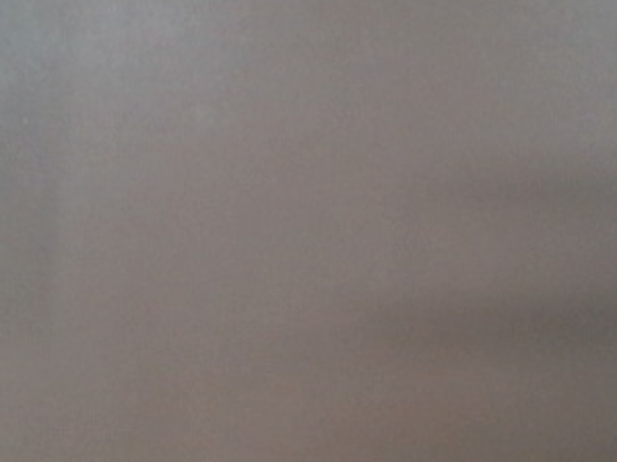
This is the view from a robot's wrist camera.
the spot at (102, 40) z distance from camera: 0.59 metres
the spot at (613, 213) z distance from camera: 0.61 metres
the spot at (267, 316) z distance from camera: 0.62 metres
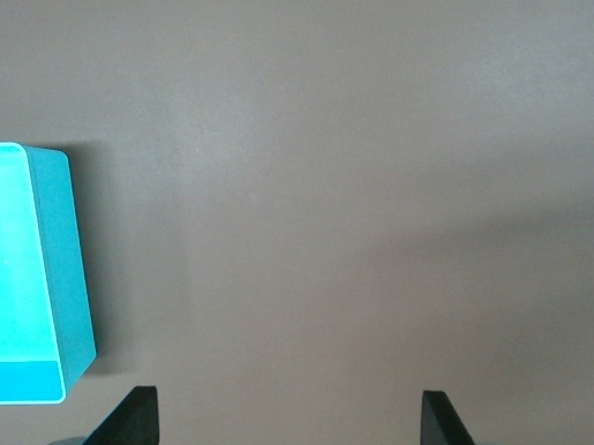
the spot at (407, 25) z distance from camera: 0.56 metres
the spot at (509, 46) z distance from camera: 0.56 metres
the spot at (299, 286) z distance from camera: 0.62 metres
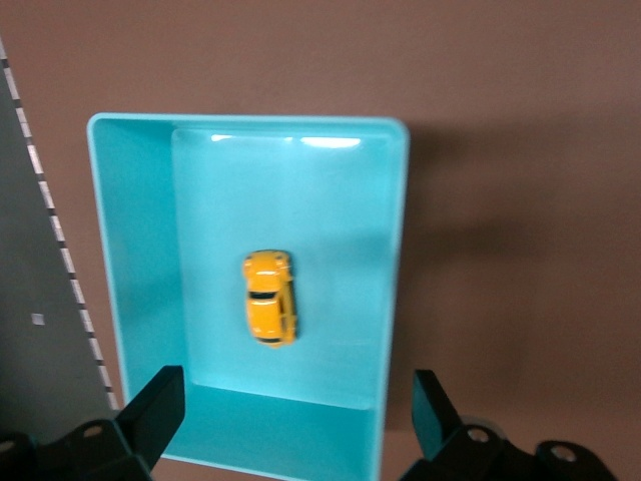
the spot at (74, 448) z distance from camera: 0.10 metres
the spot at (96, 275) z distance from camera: 0.46 metres
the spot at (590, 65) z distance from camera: 0.31 metres
